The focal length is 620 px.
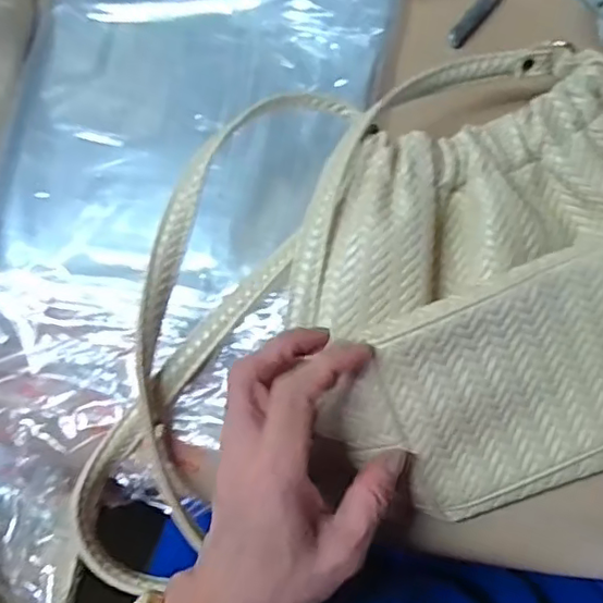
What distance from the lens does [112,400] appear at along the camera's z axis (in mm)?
396

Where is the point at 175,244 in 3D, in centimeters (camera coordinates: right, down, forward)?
(-6.7, -3.0, 37.0)

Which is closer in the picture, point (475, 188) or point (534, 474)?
point (534, 474)

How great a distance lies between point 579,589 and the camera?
0.382 meters

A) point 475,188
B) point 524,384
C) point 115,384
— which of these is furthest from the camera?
point 115,384

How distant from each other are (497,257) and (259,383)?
154 mm

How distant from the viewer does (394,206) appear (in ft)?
1.129

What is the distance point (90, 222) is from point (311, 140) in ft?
0.508

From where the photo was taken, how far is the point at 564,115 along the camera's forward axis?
0.347 meters

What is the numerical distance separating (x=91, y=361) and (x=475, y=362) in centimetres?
23.7

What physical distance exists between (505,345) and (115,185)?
0.913 ft

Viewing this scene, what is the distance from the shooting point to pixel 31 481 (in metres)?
0.573

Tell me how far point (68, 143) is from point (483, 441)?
34.1 cm

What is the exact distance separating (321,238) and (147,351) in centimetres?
11.9

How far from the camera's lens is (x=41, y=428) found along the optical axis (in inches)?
15.59

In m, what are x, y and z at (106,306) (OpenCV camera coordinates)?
(-0.118, 0.006, 0.417)

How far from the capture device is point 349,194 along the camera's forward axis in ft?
1.170

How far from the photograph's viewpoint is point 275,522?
273mm

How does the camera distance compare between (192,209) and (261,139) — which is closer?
(192,209)

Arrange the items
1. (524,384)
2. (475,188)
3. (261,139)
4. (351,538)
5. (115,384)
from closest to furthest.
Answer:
(351,538) < (524,384) < (475,188) < (115,384) < (261,139)

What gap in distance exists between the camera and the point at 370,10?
455 mm

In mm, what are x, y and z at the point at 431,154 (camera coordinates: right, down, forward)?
(78, -84, 354)
